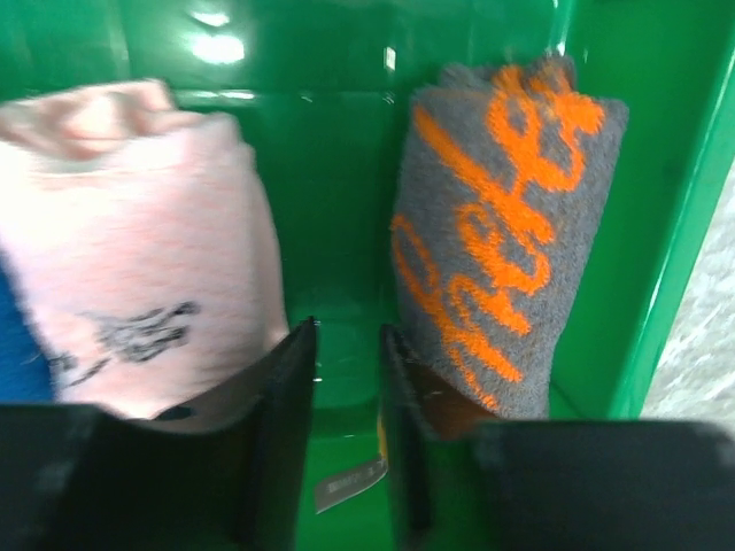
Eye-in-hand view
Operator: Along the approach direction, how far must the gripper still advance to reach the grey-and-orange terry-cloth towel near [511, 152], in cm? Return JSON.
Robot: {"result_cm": 0.6}
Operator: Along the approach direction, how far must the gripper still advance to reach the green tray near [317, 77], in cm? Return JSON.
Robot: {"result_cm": 5.2}
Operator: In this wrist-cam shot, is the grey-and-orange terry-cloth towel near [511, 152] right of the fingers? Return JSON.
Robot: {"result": true}
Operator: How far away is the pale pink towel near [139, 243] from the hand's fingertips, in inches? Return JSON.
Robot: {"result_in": 2.8}
